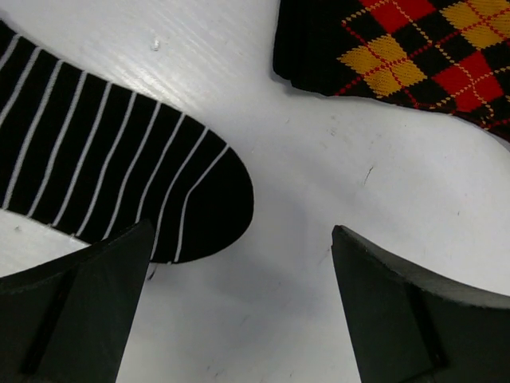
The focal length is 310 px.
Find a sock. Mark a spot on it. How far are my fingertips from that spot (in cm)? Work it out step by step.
Where the fingertips would meet: at (241, 230), depth: about 14.9 cm
Sock: at (98, 157), depth: about 15.6 cm
Ahead = object depth - fingertip depth = 15.6 - 14.9 = 0.7 cm
Right of the fingertips: about -7.2 cm
Down from the fingertips: about -3.6 cm
Straight-line distance = sqrt(ahead^2 + right^2 + down^2) = sqrt(0.7^2 + (-7.2)^2 + (-3.6)^2) = 8.1 cm
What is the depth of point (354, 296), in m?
0.114
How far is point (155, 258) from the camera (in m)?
0.171
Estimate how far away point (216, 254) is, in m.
0.182
